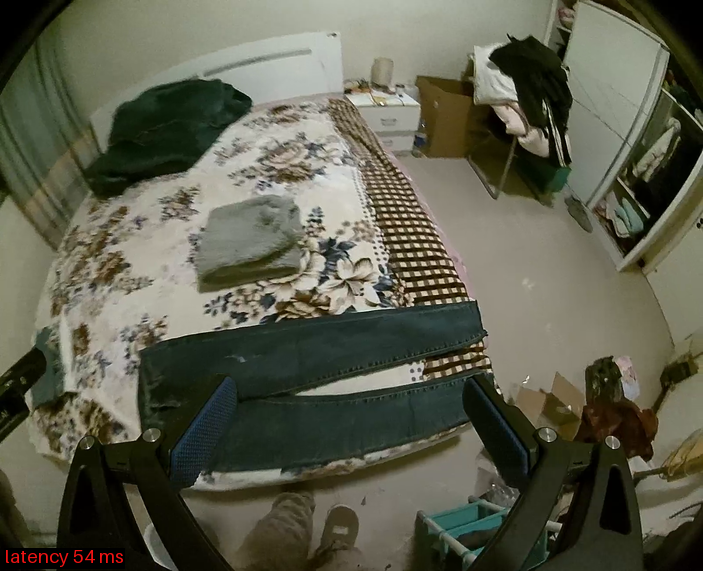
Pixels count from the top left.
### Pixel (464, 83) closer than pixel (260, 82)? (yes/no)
No

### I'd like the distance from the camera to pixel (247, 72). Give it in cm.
95.2

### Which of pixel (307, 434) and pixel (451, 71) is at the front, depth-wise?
pixel (307, 434)

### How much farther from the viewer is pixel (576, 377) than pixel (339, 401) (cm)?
49.5

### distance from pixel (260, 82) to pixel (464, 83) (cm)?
127.0

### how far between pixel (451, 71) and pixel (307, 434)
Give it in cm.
195.0

